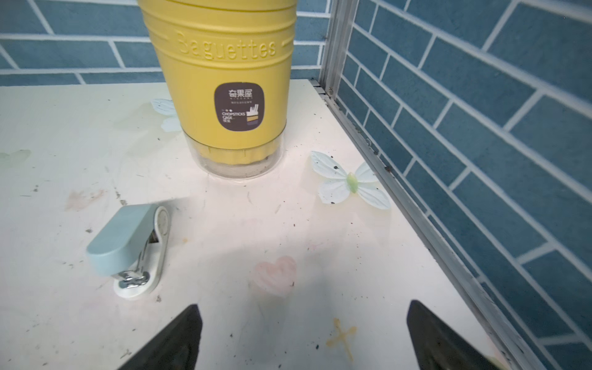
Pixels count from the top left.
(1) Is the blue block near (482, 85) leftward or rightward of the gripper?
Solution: For the blue block near (482, 85), it's right.
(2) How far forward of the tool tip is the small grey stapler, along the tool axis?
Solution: 4 cm along the approach axis.
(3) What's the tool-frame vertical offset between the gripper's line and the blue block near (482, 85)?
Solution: Estimate: 8 cm up.
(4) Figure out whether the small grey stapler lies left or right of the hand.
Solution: My answer: left.
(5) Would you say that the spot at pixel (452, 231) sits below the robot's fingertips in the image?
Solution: No.
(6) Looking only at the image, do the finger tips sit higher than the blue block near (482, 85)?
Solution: No.
